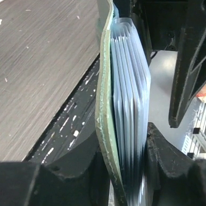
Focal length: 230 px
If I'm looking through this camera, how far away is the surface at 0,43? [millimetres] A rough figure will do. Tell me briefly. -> Maybe 428mm.
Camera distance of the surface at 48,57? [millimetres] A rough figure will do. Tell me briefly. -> Approximately 491mm.
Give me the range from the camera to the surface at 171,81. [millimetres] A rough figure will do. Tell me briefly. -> Approximately 809mm.
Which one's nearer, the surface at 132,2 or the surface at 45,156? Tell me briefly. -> Looks like the surface at 132,2.
